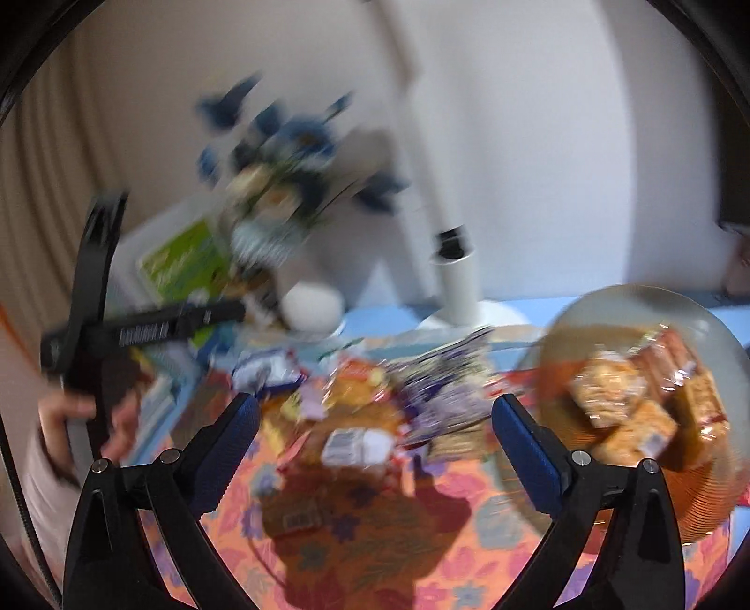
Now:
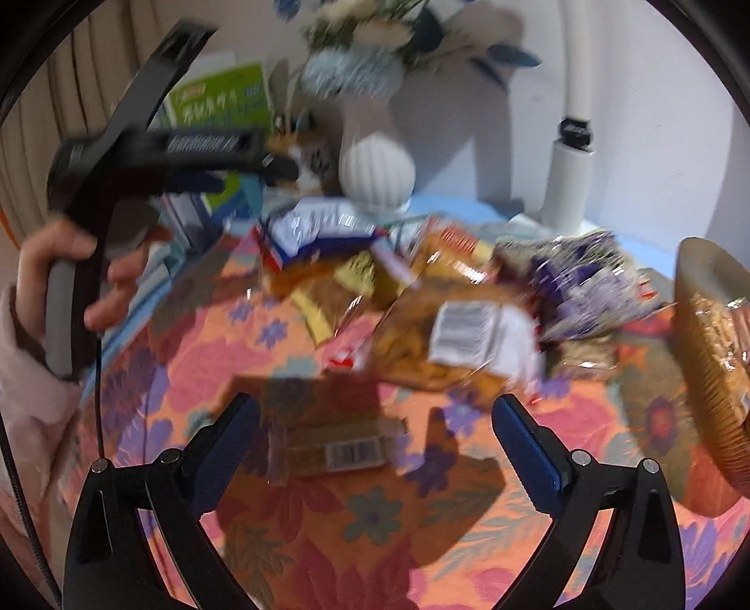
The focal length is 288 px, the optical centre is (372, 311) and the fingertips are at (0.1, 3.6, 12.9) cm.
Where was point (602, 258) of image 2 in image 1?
[452, 372]
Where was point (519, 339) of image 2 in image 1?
[379, 450]
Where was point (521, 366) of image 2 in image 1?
[385, 466]
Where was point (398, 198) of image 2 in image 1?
[331, 324]
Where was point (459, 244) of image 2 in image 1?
[356, 376]
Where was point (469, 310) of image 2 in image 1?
[346, 434]
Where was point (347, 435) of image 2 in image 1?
[294, 509]
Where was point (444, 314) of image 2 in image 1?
[332, 438]
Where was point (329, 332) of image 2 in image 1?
[282, 447]
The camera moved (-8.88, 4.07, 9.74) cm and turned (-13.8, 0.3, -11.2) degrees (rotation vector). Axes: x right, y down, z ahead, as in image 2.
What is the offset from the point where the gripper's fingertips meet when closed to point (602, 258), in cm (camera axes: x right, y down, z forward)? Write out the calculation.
In image 1: (452, 372)
Lens distortion: too large to triangulate
Depth by eye ≈ 14.5 cm
Right of the camera ≈ 15.3 cm
Down from the camera ≈ -3.6 cm
From the fingertips = (right, down, depth) − fingertips = (15.3, -3.6, 14.5) − (0.1, 3.6, 12.9) = (15.2, -7.2, 1.6) cm
Between the fingers? no
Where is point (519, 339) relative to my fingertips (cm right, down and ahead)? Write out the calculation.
In image 1: (379, 450)
Lens distortion: too large to triangulate
Depth by eye ≈ 13.0 cm
Right of the camera ≈ 7.3 cm
Down from the camera ≈ 1.4 cm
From the fingertips = (right, down, depth) − fingertips = (7.3, 1.4, 13.0) − (0.1, 3.6, 12.9) = (7.2, -2.2, 0.1) cm
Between the fingers? no
